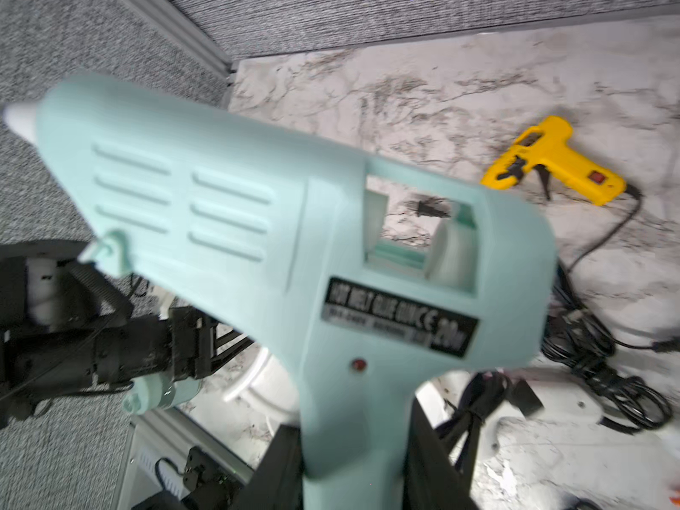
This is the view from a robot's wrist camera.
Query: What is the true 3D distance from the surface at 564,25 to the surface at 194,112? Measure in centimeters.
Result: around 49.1 centimeters
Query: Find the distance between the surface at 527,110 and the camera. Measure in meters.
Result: around 0.355 meters
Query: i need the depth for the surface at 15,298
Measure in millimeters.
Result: around 214 millimeters
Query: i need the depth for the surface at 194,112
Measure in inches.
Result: around 2.3 inches
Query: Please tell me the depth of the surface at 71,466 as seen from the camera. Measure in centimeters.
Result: around 58.2 centimeters
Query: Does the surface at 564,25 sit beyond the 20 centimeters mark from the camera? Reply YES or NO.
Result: YES
